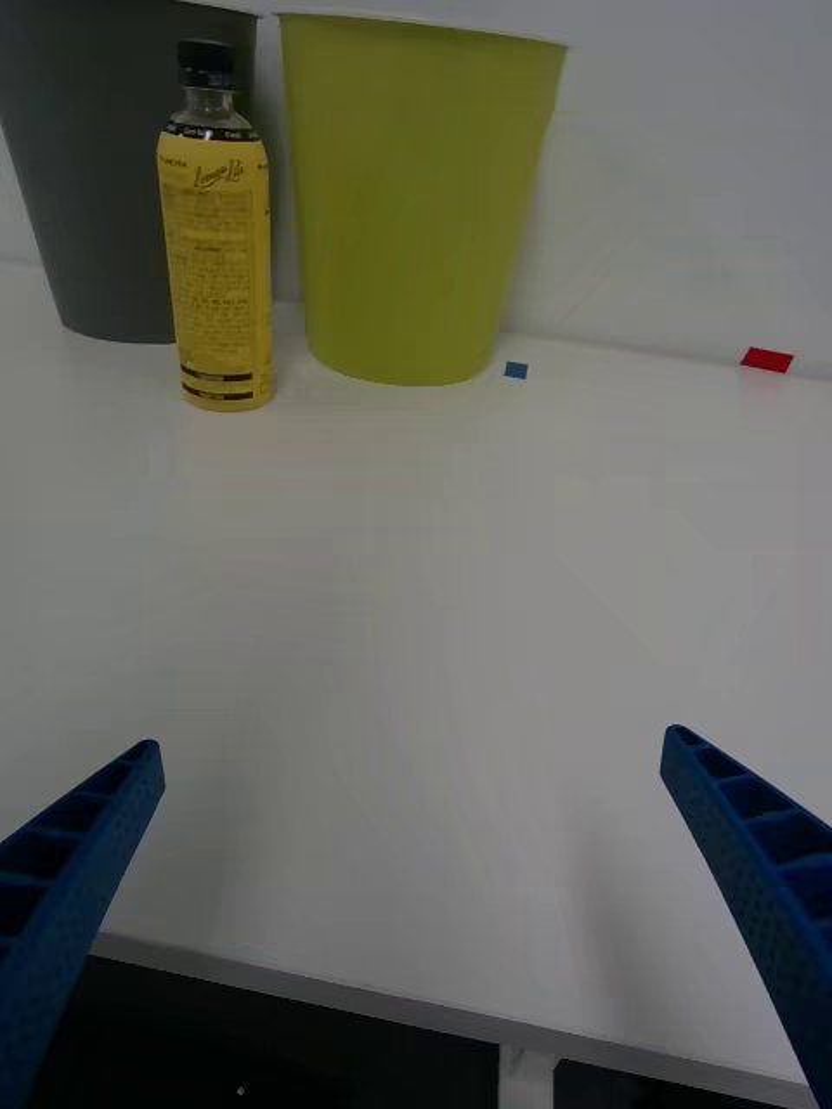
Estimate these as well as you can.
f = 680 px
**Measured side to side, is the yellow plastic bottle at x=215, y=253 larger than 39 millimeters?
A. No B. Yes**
B. Yes

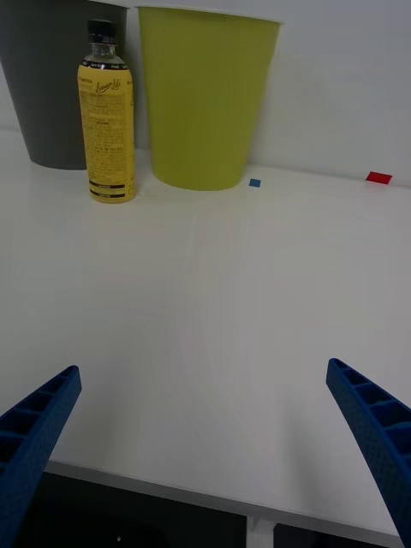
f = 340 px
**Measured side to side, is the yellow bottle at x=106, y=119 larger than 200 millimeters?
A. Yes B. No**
B. No

